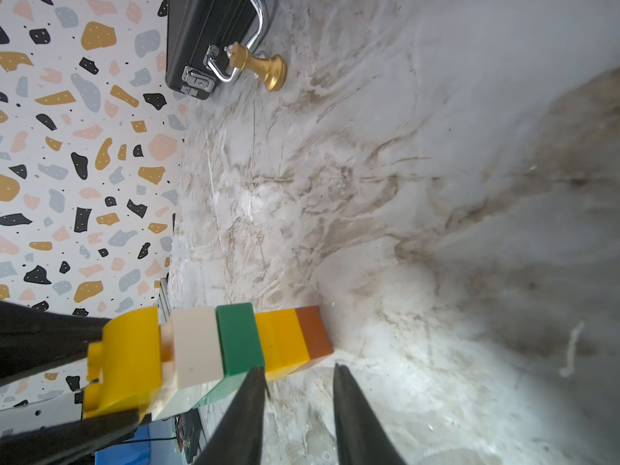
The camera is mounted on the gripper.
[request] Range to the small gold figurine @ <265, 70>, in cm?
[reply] 22.8 cm.
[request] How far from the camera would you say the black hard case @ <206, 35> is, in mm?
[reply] 299 mm.
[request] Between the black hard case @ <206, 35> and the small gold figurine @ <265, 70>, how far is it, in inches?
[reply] 5.3 in.
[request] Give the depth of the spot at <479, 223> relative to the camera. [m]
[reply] 0.111 m.
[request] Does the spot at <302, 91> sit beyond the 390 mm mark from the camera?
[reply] No.
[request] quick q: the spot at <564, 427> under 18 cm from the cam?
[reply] Yes.
